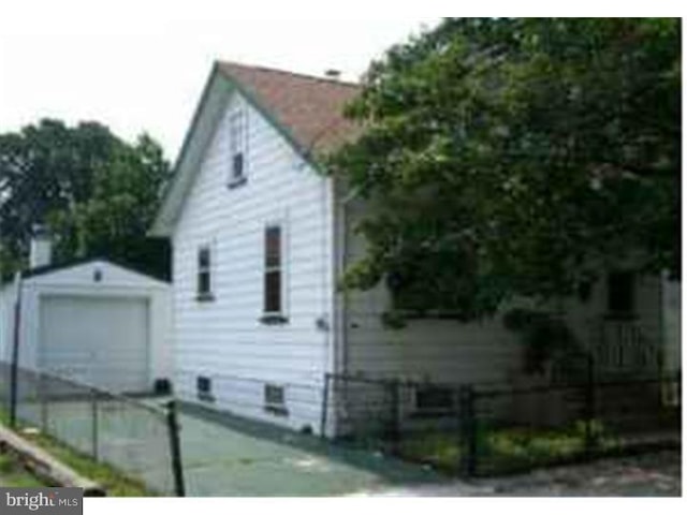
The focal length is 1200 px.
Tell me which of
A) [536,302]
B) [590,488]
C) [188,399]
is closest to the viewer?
[590,488]

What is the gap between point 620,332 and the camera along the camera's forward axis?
19.0 metres

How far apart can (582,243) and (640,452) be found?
3143 mm

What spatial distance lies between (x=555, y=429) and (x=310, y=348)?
3.59 meters

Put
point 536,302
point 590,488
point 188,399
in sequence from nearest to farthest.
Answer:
point 590,488 → point 536,302 → point 188,399

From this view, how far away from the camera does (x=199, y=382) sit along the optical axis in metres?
21.8

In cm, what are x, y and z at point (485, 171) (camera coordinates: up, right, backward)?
(92, 151, -1277)

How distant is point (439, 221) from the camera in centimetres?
1395

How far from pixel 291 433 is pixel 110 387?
33.4 ft

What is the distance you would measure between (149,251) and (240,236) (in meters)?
23.0

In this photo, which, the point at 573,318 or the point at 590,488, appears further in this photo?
the point at 573,318

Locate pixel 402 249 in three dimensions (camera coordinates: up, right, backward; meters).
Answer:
(0.10, 0.69, -14.20)

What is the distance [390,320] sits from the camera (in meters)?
15.3

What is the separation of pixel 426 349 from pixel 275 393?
267cm

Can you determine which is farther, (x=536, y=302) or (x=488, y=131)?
(x=536, y=302)

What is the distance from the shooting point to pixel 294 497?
1180 cm

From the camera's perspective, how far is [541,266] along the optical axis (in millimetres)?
12844

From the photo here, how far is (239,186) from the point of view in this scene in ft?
65.3

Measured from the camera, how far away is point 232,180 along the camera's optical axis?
20188 millimetres

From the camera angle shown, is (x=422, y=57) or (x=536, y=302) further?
(x=536, y=302)

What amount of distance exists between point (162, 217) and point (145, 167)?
2371 cm

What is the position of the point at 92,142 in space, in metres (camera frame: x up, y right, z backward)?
(5.90, -12.82, -61.53)

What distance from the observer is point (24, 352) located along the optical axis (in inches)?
981
